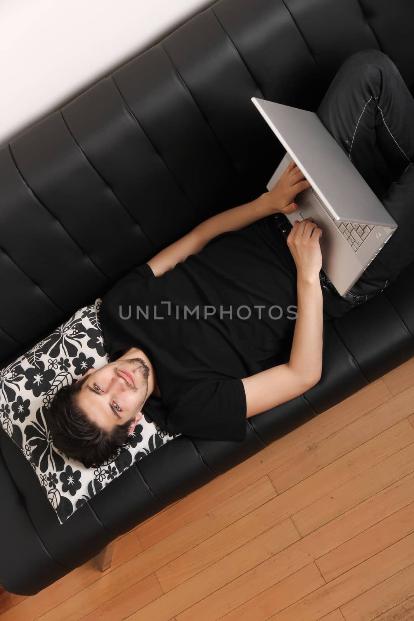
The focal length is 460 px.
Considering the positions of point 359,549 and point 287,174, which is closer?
point 287,174

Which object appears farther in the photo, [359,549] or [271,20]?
[359,549]

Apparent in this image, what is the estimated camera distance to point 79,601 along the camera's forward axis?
1720 millimetres

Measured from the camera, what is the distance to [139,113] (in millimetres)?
1285

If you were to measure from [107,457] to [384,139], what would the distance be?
1.18 m

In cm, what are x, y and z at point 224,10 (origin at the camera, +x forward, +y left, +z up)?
(125, -5, 82)

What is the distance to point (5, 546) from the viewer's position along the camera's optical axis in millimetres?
1376

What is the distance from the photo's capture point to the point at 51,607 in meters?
1.73

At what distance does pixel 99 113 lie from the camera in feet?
4.22

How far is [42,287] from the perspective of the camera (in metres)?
1.48

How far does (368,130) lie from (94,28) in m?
0.83

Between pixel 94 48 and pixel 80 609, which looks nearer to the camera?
pixel 94 48

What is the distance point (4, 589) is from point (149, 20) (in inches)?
82.0

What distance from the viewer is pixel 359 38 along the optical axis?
131 centimetres

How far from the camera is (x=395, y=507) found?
1594mm

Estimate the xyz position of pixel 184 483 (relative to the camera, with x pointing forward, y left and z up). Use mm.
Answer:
(1389, 67, -523)

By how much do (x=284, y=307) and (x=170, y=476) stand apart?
1.98ft

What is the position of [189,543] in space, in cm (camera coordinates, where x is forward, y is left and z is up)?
(170, 7, -86)

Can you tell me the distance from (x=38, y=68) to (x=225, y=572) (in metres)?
1.77

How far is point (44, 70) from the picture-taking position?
1.35 meters

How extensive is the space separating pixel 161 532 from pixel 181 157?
1.35 m
